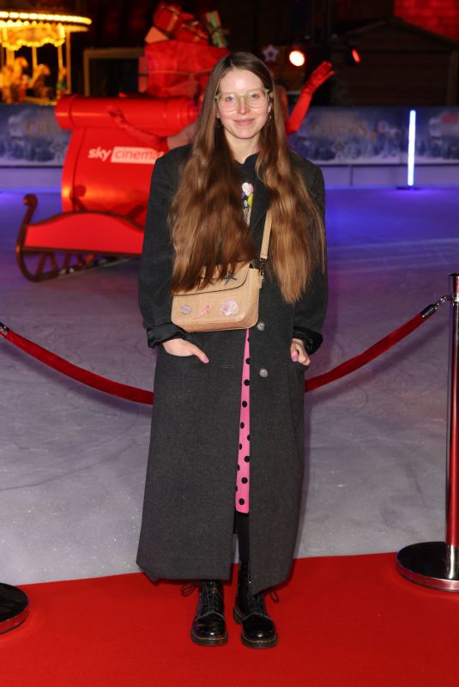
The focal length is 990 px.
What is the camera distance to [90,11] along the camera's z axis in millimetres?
19250

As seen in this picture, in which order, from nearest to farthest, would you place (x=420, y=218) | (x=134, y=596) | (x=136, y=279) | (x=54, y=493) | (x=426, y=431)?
(x=134, y=596) → (x=54, y=493) → (x=426, y=431) → (x=136, y=279) → (x=420, y=218)

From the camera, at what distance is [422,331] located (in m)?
6.00

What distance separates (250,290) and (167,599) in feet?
3.16

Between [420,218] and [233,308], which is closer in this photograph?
[233,308]

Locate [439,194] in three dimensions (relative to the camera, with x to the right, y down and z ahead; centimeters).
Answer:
(282, -200, 1323)

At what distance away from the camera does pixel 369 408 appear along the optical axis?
181 inches

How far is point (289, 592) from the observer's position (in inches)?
110

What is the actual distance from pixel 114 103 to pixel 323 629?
18.9ft

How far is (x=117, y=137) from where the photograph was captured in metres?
7.72

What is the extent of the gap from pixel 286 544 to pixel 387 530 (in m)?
0.86

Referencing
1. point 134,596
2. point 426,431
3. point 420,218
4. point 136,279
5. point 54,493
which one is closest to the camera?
point 134,596

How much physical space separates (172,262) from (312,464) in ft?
5.50

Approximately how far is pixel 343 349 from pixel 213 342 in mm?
3239

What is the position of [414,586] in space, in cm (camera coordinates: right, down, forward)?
(53, 70, 284)

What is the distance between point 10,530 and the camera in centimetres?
325

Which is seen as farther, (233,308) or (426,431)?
(426,431)

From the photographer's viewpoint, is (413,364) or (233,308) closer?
(233,308)

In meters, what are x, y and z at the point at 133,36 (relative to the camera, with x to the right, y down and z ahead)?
(-1.80, -5.75, 18.48)

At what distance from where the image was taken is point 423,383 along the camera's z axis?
4996 millimetres

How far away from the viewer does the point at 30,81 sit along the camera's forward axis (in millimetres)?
16094

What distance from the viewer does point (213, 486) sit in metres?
2.43

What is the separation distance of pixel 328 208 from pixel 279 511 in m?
9.73
